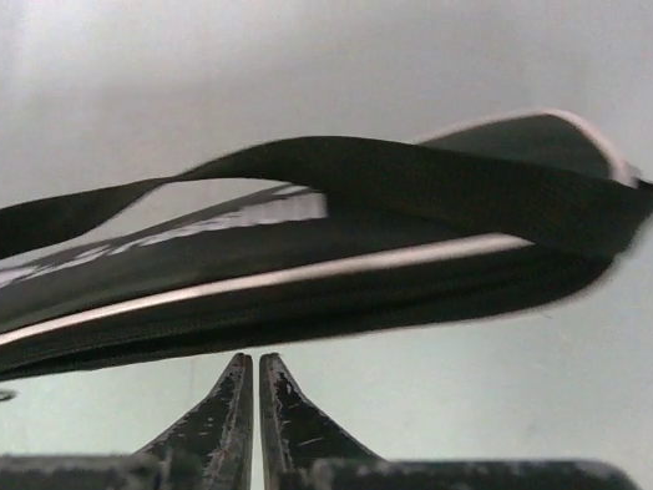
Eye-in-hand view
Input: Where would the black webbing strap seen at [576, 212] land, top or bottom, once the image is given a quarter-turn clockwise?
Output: bottom
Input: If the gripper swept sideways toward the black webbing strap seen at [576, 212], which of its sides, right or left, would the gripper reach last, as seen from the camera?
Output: right
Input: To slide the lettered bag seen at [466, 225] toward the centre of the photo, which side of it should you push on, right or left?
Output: right
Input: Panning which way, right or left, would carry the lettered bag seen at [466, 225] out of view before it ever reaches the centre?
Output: left
